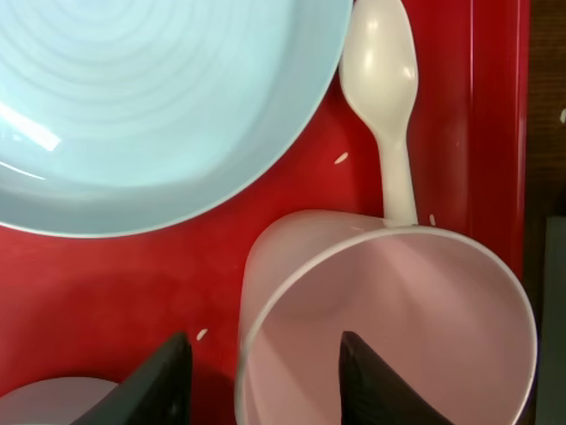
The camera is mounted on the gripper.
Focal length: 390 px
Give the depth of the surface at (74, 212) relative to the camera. 14.2cm or so.
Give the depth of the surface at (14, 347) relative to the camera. 15.7cm or so.
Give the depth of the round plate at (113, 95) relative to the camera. 14.6cm or so.
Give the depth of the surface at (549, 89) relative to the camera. 18.2cm or so.
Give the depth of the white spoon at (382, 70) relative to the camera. 15.4cm or so.
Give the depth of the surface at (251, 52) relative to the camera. 15.0cm or so.
